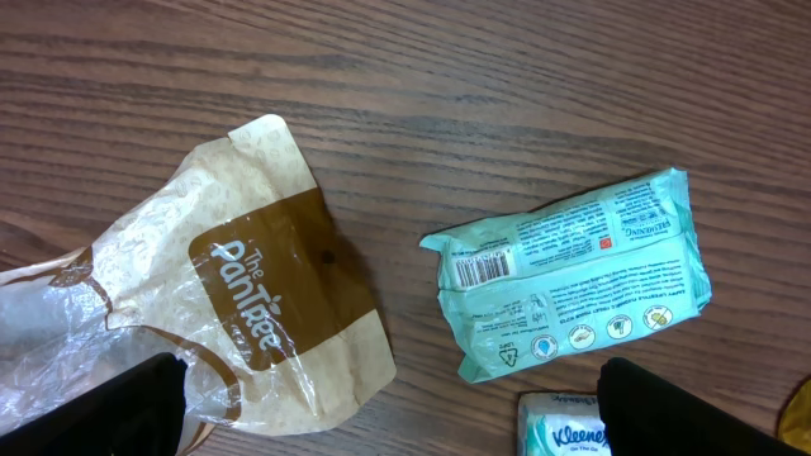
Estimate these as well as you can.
Figure out the length of the mint-green packet. Use meters.
Answer: 0.124 m
What depth does the camera see the barcode at (483, 267) at (meters)?
Answer: 0.193 m
The mint-green packet — how wide is it in reality (meters)?
Answer: 0.073 m
